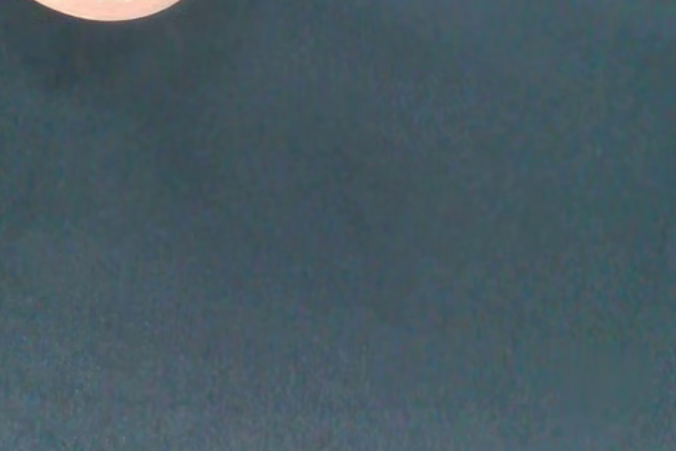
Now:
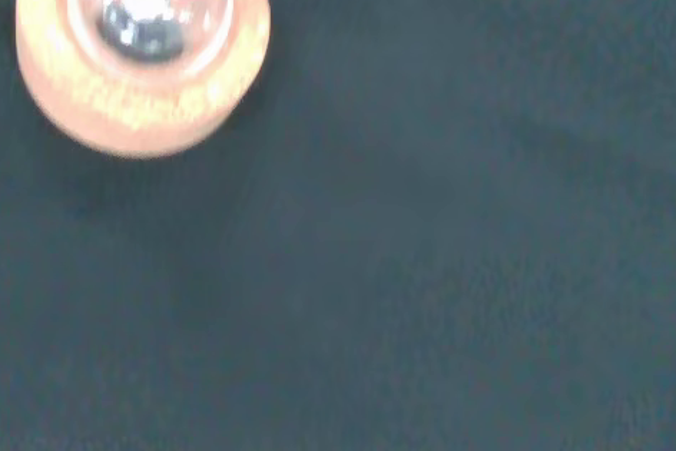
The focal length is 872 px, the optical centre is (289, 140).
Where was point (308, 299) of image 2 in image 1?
[288, 176]
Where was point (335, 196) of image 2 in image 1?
[318, 66]
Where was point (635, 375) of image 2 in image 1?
[605, 243]
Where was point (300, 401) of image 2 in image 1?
[278, 277]
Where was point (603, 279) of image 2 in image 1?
[583, 149]
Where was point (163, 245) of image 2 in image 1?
[136, 120]
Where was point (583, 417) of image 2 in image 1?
[553, 284]
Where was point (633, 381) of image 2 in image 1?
[603, 249]
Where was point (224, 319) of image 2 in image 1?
[201, 198]
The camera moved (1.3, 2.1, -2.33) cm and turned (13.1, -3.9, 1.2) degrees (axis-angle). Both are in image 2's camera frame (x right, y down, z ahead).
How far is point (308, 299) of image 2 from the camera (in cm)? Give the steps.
Match in image 1: (288, 176)
Lens distortion: small
Corrected for the turn = (288, 176) rotated by (-13.1, 3.9, -1.2) degrees = (352, 381)
Disparity in y = 381 - 299 = 82 px
Pixels from centre = 381 - 140 = 241 px
Depth = (focal length * move down - pixels from centre * move ahead) / disparity = (872 * 2.1 - 241 * (-2.33)) / 82 = (1831.2 - (-561.53)) / 82 = 2392.73 / 82 = 29.2 cm
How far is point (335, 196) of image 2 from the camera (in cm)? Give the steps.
Match in image 1: (318, 66)
Lens distortion: small
Corrected for the turn = (318, 66) rotated by (-13.1, 3.9, -1.2) degrees = (379, 265)
Disparity in y = 265 - 196 = 69 px
Pixels from centre = 265 - 140 = 125 px
Depth = (focal length * move down - pixels from centre * move ahead) / disparity = (872 * 2.1 - 125 * (-2.33)) / 69 = (1831.2 - (-291.25)) / 69 = 2122.45 / 69 = 30.8 cm
